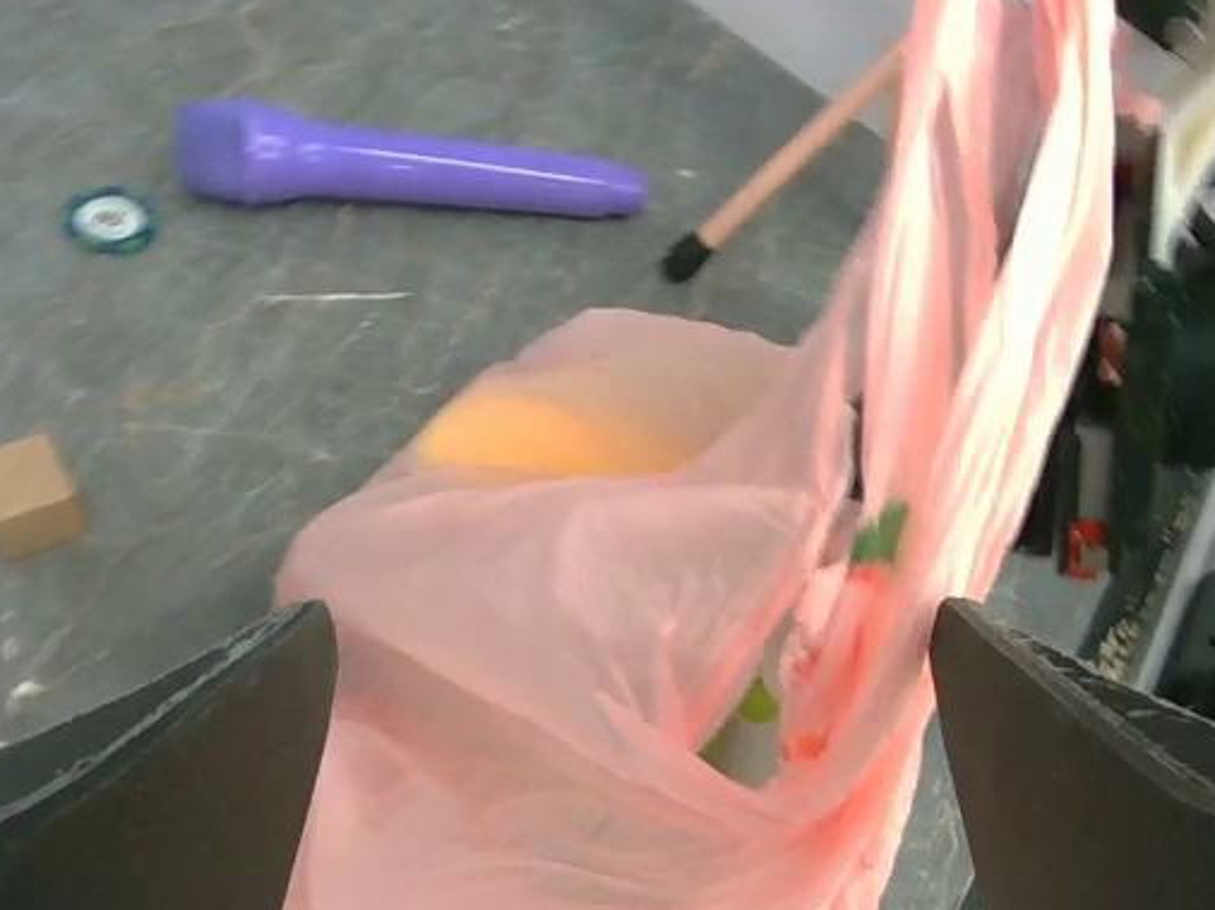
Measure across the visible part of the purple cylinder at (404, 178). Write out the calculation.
True size: about 22.5 cm
Edges: (174, 140), (626, 215)
Size in the image = sqrt((626 - 174)^2 + (215 - 140)^2) = 458 px
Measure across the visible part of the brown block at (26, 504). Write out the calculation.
True size: about 3.9 cm
Edges: (7, 445), (41, 548)
Size in the image = sqrt((41 - 7)^2 + (548 - 445)^2) = 108 px
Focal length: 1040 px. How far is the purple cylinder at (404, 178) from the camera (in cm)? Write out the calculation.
Distance = focal length * true size / size in the image = 1040 * 22.5 / 458 = 51.1 cm
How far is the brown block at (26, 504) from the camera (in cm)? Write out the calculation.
Distance = focal length * true size / size in the image = 1040 * 3.9 / 108 = 37.6 cm
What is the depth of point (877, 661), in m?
0.156
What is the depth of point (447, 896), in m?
0.201
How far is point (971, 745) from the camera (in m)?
0.132
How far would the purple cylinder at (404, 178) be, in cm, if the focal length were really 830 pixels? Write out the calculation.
Distance = focal length * true size / size in the image = 830 * 22.5 / 458 = 40.8 cm
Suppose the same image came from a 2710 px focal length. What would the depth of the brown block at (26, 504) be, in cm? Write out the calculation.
Distance = focal length * true size / size in the image = 2710 * 3.9 / 108 = 97.9 cm
